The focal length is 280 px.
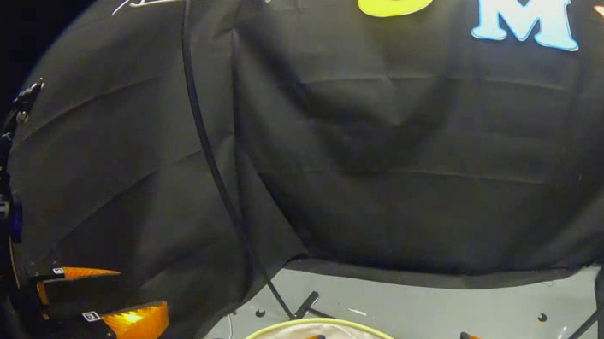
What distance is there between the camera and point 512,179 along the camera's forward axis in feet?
2.108

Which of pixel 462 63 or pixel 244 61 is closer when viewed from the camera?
pixel 462 63

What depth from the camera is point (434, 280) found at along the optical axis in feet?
2.810

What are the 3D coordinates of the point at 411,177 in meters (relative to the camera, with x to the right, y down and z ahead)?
(0.330, 0.021, 0.780)

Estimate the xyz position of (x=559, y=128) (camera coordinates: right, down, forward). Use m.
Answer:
(0.693, -0.189, 0.516)

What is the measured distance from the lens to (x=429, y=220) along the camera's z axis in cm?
82.2

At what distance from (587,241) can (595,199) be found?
0.717ft

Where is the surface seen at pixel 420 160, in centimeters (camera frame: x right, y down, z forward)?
(34.0, -3.6, 74.7)

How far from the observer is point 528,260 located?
71.7cm

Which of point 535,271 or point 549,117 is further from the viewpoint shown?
point 535,271

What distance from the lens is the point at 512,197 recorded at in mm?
662

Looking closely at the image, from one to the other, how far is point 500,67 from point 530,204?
51.6 cm

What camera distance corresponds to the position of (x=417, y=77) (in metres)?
0.653

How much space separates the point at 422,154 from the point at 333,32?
488 mm

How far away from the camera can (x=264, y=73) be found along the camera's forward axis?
82.3 centimetres

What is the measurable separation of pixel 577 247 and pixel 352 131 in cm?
97.9

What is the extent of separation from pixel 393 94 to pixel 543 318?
0.989 meters

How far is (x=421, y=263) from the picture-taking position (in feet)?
3.018

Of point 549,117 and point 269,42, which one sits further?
point 269,42

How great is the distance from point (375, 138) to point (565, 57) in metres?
0.638

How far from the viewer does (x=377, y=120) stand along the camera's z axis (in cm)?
75.0
